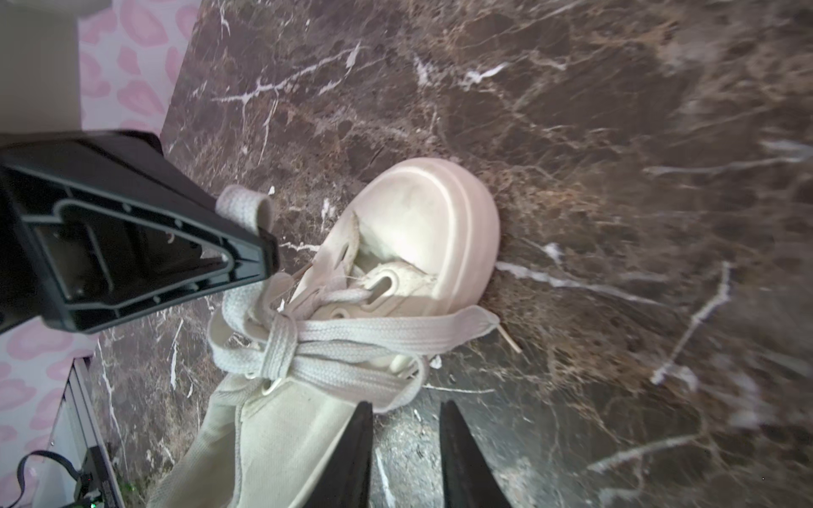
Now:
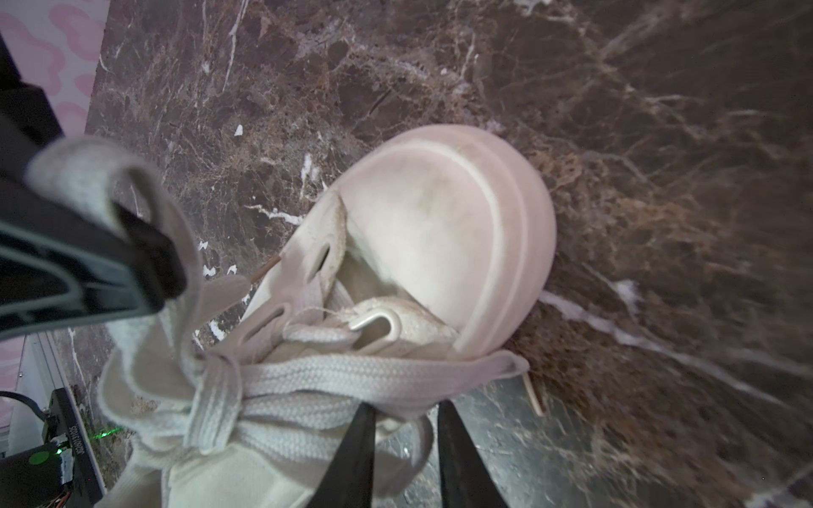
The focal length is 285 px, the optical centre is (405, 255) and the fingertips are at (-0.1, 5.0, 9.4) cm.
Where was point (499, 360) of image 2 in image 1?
[474, 313]
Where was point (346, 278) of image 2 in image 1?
[359, 265]
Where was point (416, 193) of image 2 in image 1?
[400, 197]
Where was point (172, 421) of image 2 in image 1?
[252, 355]
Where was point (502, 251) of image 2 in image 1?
[455, 221]
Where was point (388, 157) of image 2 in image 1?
[382, 181]
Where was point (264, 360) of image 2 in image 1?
[310, 318]
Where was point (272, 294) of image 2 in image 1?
[308, 285]
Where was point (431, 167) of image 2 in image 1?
[408, 180]
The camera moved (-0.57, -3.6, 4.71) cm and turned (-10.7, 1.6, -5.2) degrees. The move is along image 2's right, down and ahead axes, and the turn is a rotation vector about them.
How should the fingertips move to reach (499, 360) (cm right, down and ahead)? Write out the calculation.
In image 1: (474, 313)
Lens distortion: small
Without the rotation = (474, 313) rotated by (10.7, -1.6, 5.2) degrees = (461, 264)
Disparity in y = 264 - 360 = -96 px
Pixels from centre = 264 - 255 = 9 px
Depth = (focal length × move down - pixels from centre × move ahead) / disparity = (285 × (-3.6) - 9 × 4.71) / (-96) = (-1026 - 42.39) / (-96) = -1068.39 / (-96) = 11.1 cm
Right of the camera ≈ 3.7 cm
Down from the camera ≈ 3.9 cm
Offset = (right, down, depth) - fingertips = (3.7, 3.9, 11.1) - (-0.1, 5.0, 9.4) = (3.8, -1.1, 1.7) cm
Between the fingers? no
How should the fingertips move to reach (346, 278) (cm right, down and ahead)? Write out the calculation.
In image 1: (359, 265)
Lens distortion: small
Without the rotation = (359, 265) rotated by (10.7, -1.6, 5.2) degrees = (352, 207)
Disparity in y = 207 - 278 = -71 px
Pixels from centre = 207 - 255 = -48 px
Depth = (focal length × move down - pixels from centre × move ahead) / disparity = (285 × (-3.6) - (-48) × 4.71) / (-71) = (-1026 - (-226.08)) / (-71) = -799.92 / (-71) = 11.3 cm
Right of the camera = (x - centre x) × depth / focal length = (346 - 405) × 11.3 / 285 = -2.3 cm
Down from the camera = (y - centre y) × depth / focal length = (278 - 255) × 11.3 / 285 = 0.9 cm
Offset = (right, down, depth) - fingertips = (-2.3, 0.9, 11.3) - (-0.1, 5.0, 9.4) = (-2.2, -4.1, 1.9) cm
Between the fingers? no
